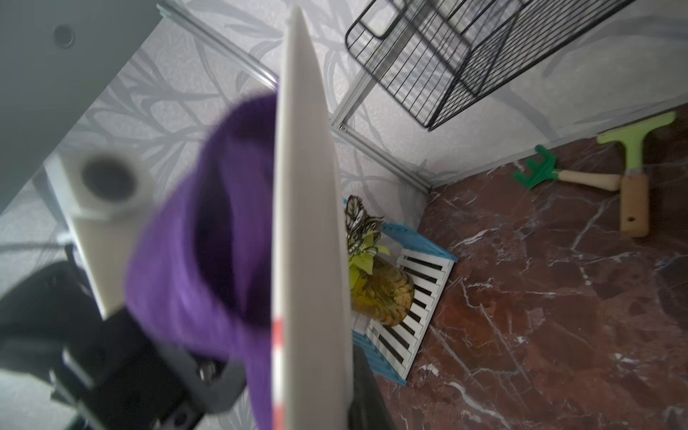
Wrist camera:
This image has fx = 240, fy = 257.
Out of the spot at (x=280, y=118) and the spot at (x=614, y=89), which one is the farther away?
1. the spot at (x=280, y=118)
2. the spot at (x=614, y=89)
2. the spot at (x=614, y=89)
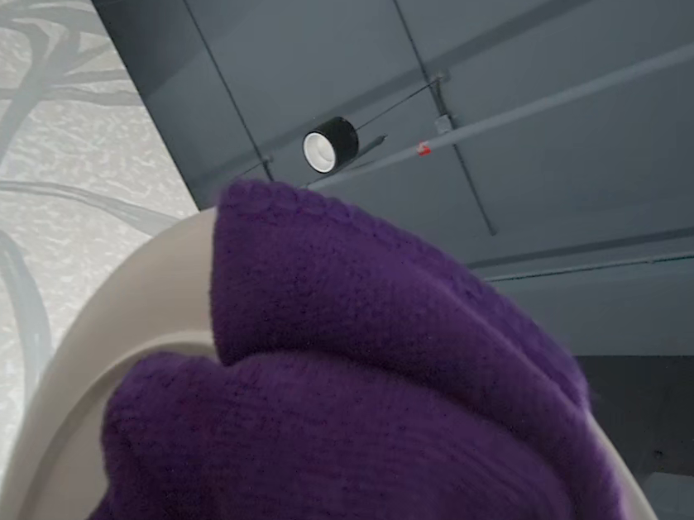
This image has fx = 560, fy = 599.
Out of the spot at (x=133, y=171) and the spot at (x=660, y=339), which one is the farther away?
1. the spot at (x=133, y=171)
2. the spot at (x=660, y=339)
2. the spot at (x=660, y=339)
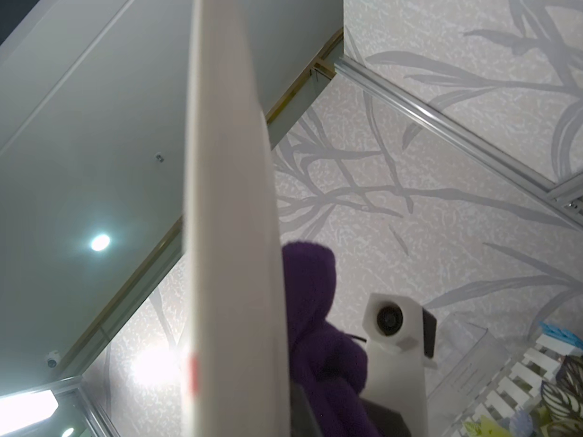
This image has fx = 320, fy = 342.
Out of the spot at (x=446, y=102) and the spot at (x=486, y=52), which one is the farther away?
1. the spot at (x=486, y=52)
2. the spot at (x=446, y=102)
2. the spot at (x=446, y=102)
